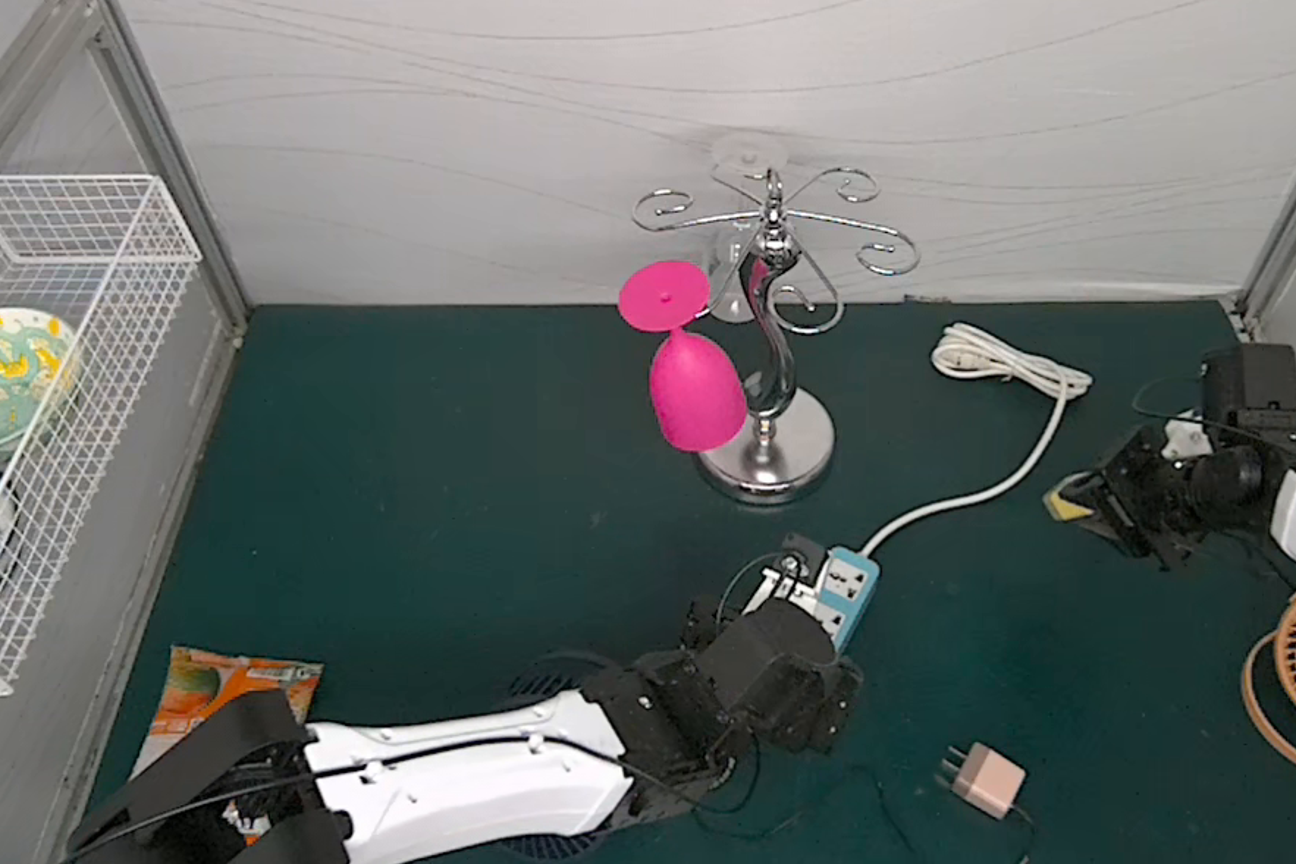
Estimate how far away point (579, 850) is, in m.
0.797
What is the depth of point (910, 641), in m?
0.979
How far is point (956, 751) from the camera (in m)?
0.891
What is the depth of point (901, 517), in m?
1.049
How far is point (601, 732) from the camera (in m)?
0.589
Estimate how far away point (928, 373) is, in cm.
119.0
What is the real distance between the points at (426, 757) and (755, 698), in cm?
21.2
